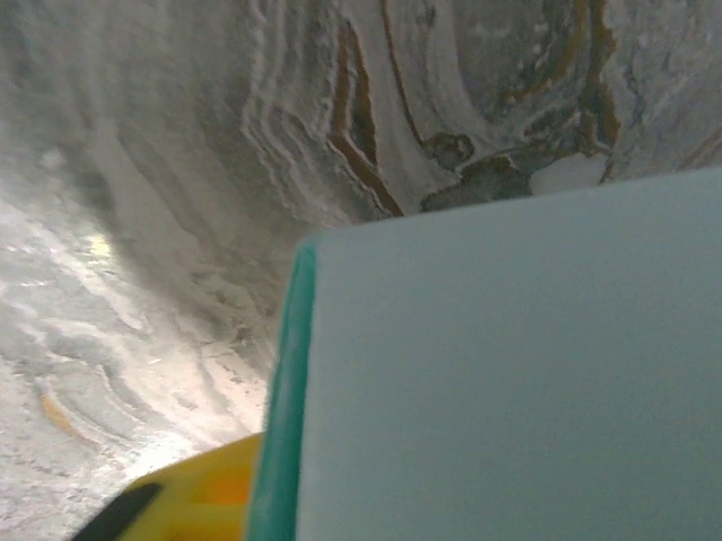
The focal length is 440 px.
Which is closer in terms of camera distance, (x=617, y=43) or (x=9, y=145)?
(x=9, y=145)

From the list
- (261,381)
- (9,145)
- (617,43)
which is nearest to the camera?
(9,145)

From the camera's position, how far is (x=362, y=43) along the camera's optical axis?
0.186 feet

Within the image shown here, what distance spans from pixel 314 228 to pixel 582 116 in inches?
2.08

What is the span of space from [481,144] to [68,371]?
0.084m

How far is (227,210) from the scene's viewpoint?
67 mm

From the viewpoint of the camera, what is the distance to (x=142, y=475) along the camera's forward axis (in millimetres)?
114

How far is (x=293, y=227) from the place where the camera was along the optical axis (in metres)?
0.074

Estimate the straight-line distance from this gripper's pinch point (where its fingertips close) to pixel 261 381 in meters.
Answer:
0.029

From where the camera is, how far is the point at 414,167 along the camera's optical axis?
0.074 meters

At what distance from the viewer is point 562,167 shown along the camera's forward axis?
0.088 m

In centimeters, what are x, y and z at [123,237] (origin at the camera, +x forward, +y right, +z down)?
(6.4, -3.5, -0.5)

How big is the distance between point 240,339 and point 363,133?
0.160 ft

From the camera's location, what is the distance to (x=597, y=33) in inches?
2.69

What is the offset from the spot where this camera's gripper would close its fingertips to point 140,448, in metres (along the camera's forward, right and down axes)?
(0.012, -0.055, 0.007)

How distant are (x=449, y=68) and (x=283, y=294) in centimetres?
4.9

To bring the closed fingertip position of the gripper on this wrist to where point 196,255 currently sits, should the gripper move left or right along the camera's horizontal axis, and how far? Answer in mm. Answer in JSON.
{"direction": "left", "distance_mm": 29}

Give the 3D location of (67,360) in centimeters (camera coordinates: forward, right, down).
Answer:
(7.7, -5.2, 1.6)

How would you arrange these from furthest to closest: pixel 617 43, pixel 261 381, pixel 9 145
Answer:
pixel 261 381
pixel 617 43
pixel 9 145

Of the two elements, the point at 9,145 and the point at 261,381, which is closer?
the point at 9,145

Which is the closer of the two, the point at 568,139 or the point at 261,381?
the point at 568,139

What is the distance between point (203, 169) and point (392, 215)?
0.111 feet

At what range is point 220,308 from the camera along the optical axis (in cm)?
8.2

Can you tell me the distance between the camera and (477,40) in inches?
2.44

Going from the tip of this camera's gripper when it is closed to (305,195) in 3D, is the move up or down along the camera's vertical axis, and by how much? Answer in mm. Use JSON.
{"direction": "up", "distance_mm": 47}

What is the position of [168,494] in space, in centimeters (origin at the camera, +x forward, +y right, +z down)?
(6.0, -2.7, 3.1)
